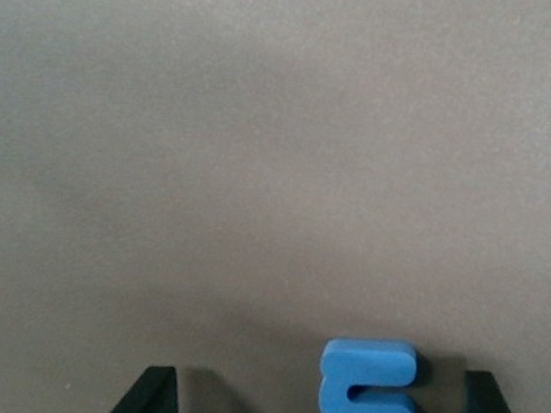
When you look at this picture and think about how far things are from the camera, which would you say is nearer, point (245, 297) or point (545, 101)? Use a full sentence. Answer: In the comparison between point (245, 297) and point (545, 101), the closer to the camera is point (545, 101).
What is the distance between the camera and point (372, 31)? No need to be exact. Use a full sentence. Answer: Looking through the camera, point (372, 31) is about 0.14 m away.
Estimate the camera's range to point (536, 169). No need to be exact. Use a full sentence. Answer: Point (536, 169) is at a depth of 0.14 m.
